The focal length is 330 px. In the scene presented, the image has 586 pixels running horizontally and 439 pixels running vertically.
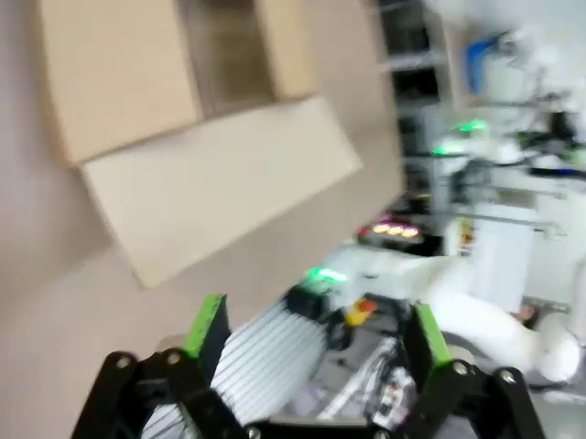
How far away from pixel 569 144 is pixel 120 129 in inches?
24.26

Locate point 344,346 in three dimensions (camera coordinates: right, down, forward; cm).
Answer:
(16.8, 39.9, 102.7)

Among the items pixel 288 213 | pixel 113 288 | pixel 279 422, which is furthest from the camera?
pixel 288 213

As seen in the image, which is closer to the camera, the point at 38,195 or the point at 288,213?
the point at 38,195

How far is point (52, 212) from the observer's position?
310mm

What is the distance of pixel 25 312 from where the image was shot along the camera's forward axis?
28.9cm

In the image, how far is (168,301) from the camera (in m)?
0.441

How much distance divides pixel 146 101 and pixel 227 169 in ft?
0.359

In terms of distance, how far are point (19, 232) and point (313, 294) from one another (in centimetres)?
67.3

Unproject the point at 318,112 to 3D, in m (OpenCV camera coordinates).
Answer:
(0.035, -0.160, 0.453)

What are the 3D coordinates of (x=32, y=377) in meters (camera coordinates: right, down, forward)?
(-0.330, 0.194, 0.292)

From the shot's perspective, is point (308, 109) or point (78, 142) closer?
point (78, 142)

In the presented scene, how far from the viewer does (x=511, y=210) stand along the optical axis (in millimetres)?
1610

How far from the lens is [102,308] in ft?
1.206

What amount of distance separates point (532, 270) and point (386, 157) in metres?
2.685

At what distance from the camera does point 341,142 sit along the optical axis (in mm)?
466

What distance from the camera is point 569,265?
224.4 centimetres

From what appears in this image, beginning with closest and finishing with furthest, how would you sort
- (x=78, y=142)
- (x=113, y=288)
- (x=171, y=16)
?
(x=78, y=142) < (x=171, y=16) < (x=113, y=288)

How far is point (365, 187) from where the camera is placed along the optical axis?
30.94 inches

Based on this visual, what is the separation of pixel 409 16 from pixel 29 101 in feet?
10.837

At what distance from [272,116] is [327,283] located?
0.585 metres

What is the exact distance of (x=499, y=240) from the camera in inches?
61.98
